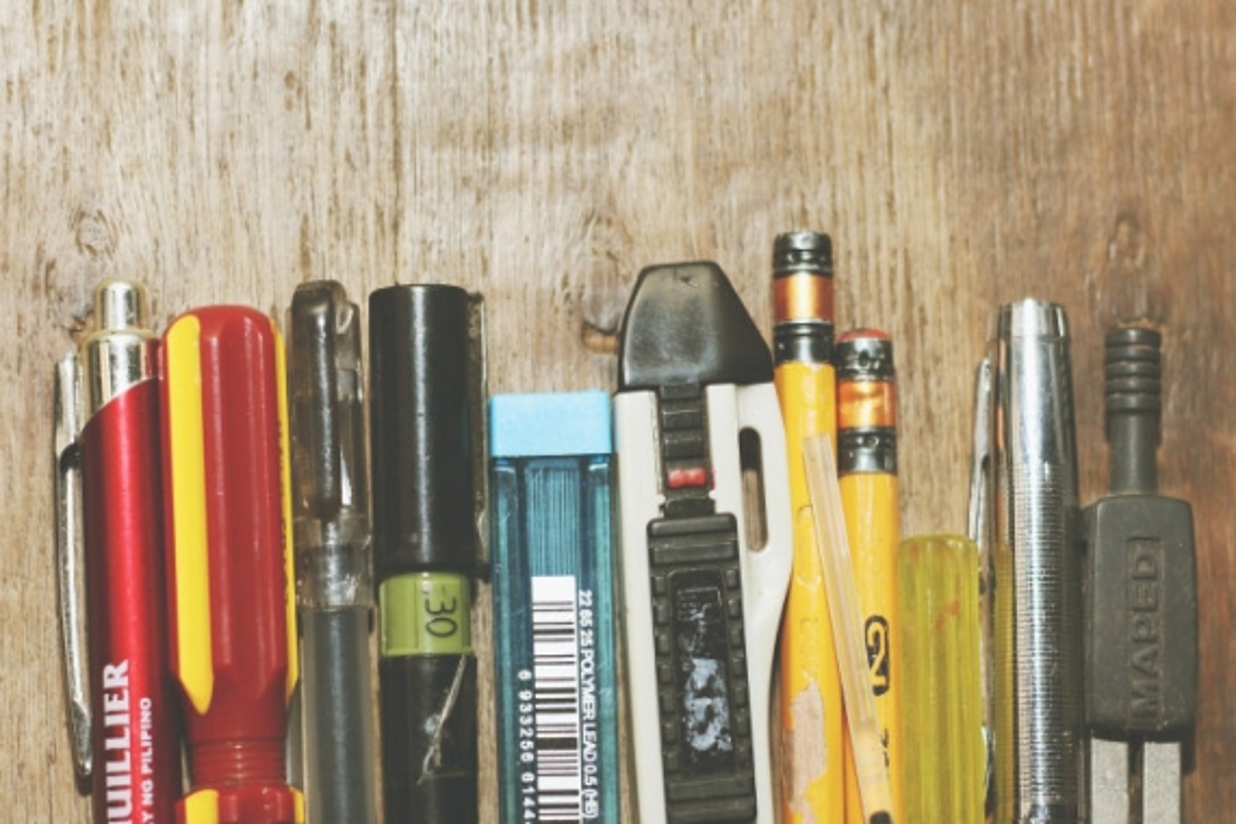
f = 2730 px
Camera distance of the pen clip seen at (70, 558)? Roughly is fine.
Somewhere near 34 cm.
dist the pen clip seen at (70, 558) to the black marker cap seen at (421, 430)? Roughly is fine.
Approximately 5 cm.
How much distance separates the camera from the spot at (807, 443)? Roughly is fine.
Roughly 34 cm.
